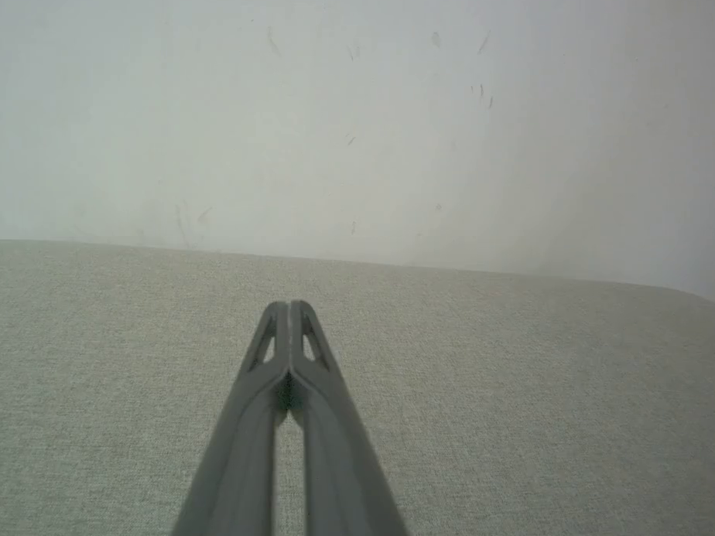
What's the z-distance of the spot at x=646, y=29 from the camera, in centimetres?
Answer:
53.6
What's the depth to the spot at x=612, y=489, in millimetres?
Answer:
246
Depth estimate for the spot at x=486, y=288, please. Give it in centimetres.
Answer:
42.5
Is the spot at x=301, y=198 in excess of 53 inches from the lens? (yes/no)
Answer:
No.
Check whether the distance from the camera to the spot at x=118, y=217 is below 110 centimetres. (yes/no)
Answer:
Yes.
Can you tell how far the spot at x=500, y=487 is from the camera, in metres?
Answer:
0.233
